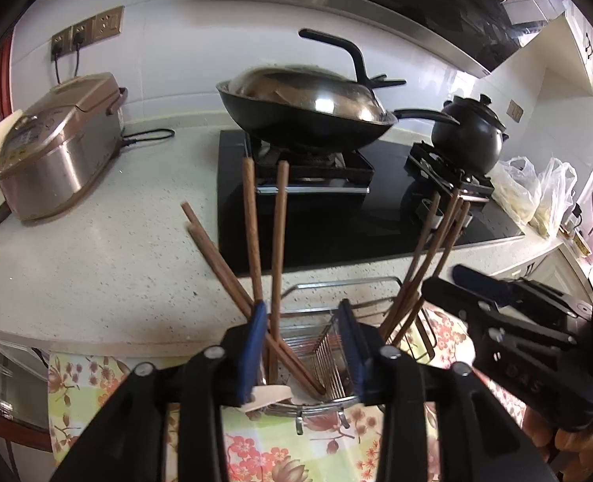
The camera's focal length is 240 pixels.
Estimate depth: pixel x=260, y=428. No need to be exact. Answer in a sentence.

The estimated depth of pixel x=260, y=428 from the camera is 23 centimeters.

Say which is nearer to the lens: pixel x=234, y=191 or pixel x=100, y=285. Answer in a sentence.

Weighing pixel x=234, y=191 against pixel x=100, y=285 for camera distance, the nearer is pixel x=100, y=285.

Checking: how far is pixel x=122, y=297 from my camera right now? No need to be exact. Answer in a sentence.

The camera is separated from pixel x=122, y=297 by 22 centimeters.

depth of pixel x=215, y=157 relative to pixel x=262, y=254, how much more
No need to be exact. Answer in a sentence.

Along the optical axis, pixel x=215, y=157 is offset behind pixel x=262, y=254 by 17 centimeters.

